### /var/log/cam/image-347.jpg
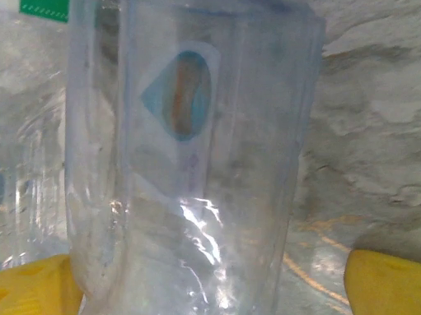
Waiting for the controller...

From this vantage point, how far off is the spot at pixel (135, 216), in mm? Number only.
99
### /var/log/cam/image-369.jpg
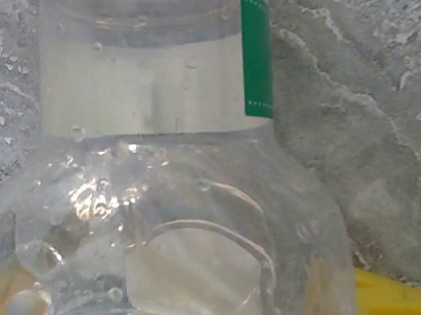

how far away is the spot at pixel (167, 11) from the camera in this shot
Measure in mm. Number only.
66
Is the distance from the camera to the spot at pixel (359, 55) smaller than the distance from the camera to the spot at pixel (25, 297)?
no
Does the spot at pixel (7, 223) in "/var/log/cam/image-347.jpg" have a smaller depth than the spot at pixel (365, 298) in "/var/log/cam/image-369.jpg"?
no
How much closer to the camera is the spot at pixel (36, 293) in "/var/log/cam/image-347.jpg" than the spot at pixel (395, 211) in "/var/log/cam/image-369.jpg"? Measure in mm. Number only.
24
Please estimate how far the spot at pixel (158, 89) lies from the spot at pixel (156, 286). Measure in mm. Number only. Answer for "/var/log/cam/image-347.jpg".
58
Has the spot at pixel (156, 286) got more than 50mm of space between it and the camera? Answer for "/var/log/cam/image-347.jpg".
yes
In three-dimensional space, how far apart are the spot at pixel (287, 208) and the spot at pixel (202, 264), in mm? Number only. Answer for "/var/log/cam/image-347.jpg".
32
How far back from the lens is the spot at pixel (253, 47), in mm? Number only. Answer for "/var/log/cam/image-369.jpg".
73
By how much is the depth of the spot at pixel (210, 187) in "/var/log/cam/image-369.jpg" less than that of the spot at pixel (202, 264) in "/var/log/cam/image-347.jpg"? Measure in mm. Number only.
32
